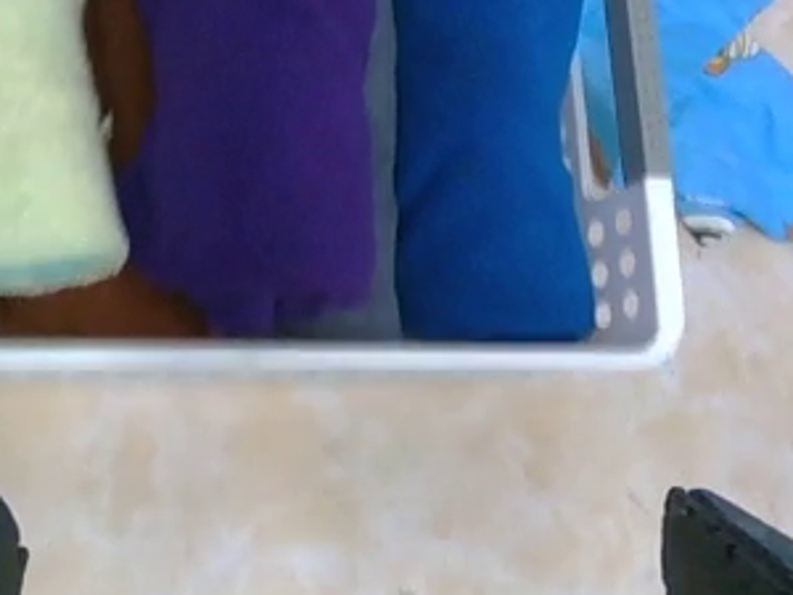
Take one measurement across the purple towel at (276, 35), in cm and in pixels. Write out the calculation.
Real size ≈ 6.3 cm
Opposite edges: (151, 35), (371, 35)
Size in pixels = 371 - 151 = 220 px
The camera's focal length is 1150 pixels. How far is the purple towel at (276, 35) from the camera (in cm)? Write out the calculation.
Depth = focal length * real size / size in pixels = 1150 * 6.3 / 220 = 32.9 cm
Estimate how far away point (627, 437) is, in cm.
46.0
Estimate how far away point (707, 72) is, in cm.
49.0
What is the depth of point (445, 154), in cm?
38.1
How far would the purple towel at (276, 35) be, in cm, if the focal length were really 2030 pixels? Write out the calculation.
Depth = focal length * real size / size in pixels = 2030 * 6.3 / 220 = 58.1 cm
